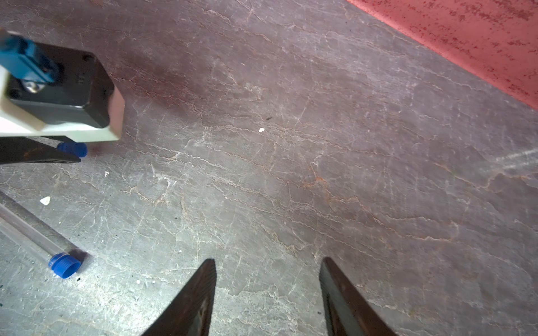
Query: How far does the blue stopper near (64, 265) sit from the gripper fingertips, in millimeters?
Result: Roughly 203 mm.
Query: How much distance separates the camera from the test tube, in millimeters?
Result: Roughly 183 mm.
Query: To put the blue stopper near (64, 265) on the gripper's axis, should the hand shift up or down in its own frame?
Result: Down.
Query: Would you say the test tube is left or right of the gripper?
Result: Left.
